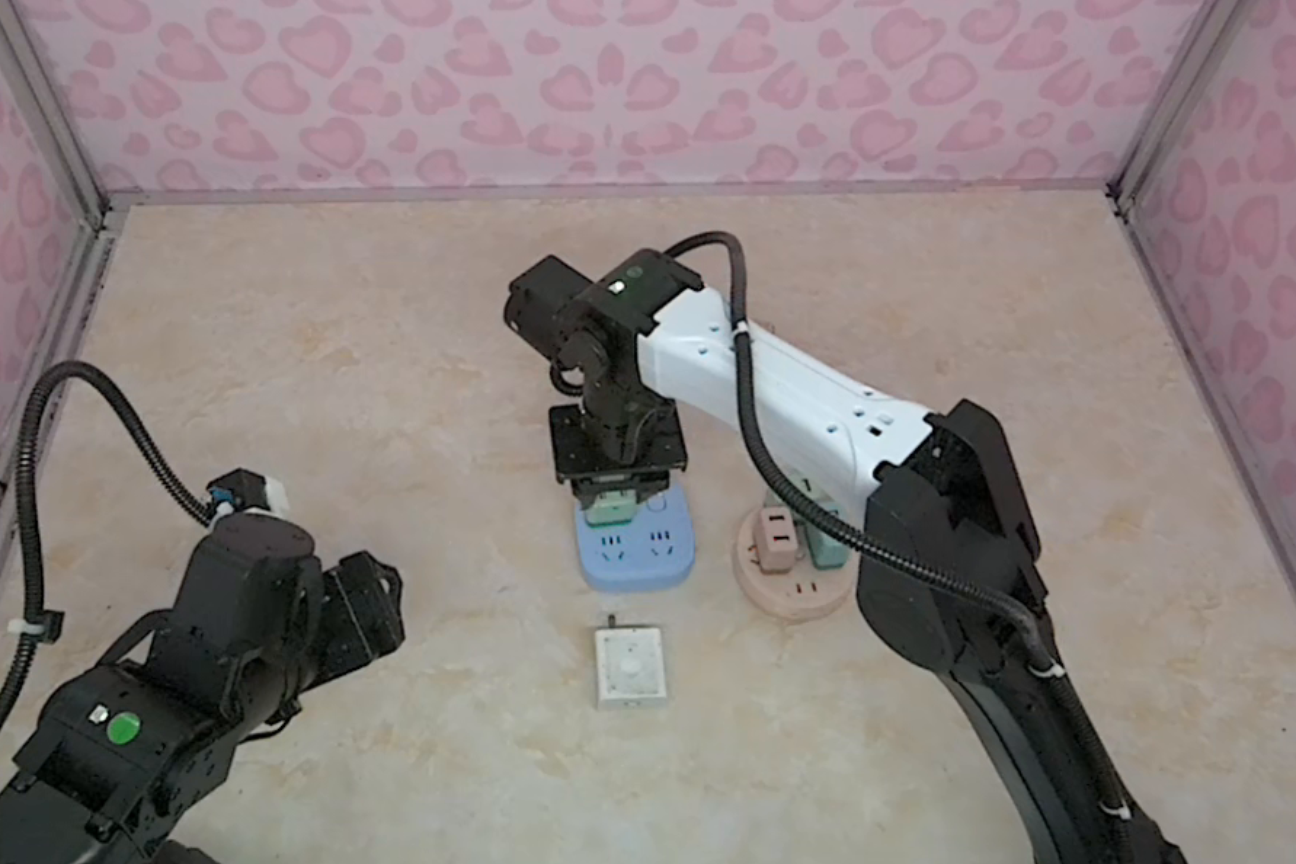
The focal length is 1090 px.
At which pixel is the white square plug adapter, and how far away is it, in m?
(629, 662), 0.862 m
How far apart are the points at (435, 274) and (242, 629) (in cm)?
61.6
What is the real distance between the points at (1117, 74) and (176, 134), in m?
1.020
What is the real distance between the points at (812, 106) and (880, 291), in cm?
21.5
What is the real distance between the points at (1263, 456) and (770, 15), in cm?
64.4
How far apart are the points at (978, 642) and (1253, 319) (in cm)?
68.6
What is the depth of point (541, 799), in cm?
82.1
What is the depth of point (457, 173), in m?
1.253
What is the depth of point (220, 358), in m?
1.100
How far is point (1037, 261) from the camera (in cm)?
118.7
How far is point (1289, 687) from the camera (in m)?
0.875
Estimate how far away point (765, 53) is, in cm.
113.3
